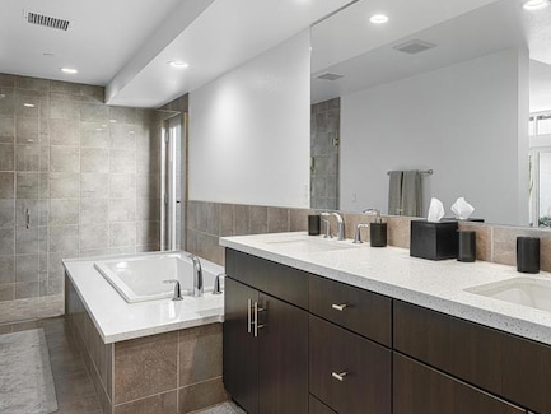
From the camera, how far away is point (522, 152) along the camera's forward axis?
5.27ft

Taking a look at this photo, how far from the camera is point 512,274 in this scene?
143 cm

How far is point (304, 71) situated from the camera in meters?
2.84

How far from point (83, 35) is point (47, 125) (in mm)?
1589

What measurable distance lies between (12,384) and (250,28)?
8.60 ft

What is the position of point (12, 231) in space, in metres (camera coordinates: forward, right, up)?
(4.91, -2.64, -0.24)

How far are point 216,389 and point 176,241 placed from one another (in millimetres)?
2562

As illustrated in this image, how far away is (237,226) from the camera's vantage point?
3701 millimetres

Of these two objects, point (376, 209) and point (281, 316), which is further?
point (376, 209)

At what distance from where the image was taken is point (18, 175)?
4874 millimetres

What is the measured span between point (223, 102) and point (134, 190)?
178 centimetres

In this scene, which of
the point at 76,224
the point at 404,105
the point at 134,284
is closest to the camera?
the point at 404,105

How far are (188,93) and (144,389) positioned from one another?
322 centimetres

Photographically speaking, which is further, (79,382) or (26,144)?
(26,144)

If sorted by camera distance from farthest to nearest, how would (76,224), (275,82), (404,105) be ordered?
(76,224) → (275,82) → (404,105)

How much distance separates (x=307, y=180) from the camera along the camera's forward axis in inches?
113

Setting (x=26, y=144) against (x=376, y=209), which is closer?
(x=376, y=209)

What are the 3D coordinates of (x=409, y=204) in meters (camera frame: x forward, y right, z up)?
(2.11, 0.65, 0.01)

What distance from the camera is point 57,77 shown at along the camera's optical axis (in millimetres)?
5110

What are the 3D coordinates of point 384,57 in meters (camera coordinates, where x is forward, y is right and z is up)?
(2.23, 0.56, 0.76)

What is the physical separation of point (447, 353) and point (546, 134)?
0.93 metres

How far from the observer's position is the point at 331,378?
161 centimetres

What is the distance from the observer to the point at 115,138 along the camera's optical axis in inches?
203
